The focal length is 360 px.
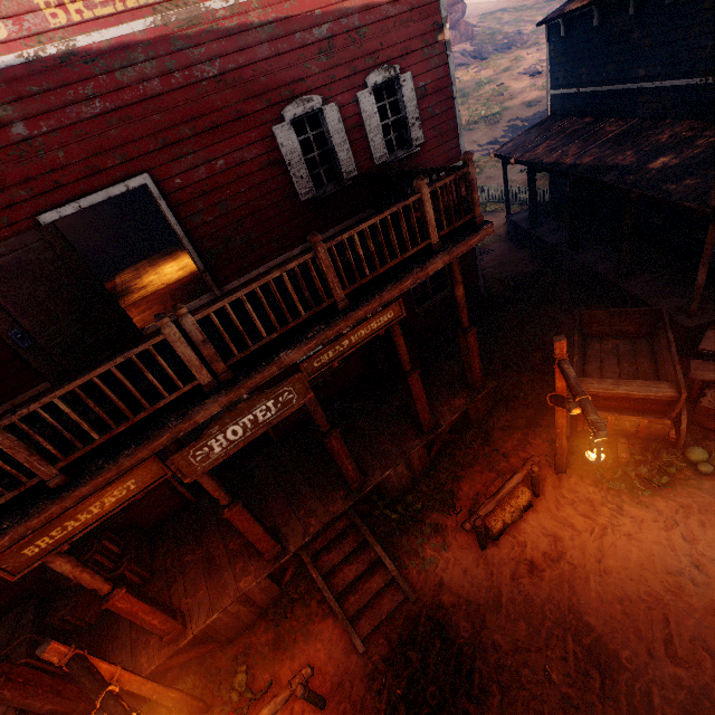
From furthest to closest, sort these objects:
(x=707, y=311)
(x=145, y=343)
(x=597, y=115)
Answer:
(x=597, y=115) > (x=707, y=311) > (x=145, y=343)

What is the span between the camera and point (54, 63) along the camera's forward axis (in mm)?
5016

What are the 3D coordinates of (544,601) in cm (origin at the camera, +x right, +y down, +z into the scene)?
(302, 393, 576)

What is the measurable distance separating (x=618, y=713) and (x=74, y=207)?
1047cm

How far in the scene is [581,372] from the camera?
7.71m

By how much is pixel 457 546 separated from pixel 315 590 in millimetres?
2906

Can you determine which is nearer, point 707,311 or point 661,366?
point 661,366

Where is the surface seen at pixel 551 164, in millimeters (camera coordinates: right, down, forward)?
(5845, -5812, 10781)

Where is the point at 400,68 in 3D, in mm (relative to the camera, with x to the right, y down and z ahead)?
(918, -6163, 7629)

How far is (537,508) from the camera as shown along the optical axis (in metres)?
6.89

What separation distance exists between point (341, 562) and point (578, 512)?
4.65 meters

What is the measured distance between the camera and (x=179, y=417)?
14.3 feet

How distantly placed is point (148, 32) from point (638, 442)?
1119 cm

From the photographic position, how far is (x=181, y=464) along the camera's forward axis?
4.62 metres

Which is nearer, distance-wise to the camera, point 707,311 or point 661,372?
point 661,372

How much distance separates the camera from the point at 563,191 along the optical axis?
14.5m

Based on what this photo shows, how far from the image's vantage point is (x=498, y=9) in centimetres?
6000

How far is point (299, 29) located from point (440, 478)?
30.2ft

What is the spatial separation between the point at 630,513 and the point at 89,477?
8322mm

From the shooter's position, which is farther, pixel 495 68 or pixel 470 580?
pixel 495 68

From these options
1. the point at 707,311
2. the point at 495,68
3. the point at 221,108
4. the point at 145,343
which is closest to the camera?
the point at 145,343

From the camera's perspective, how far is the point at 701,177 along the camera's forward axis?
6914 millimetres

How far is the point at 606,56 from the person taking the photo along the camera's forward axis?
10352 mm
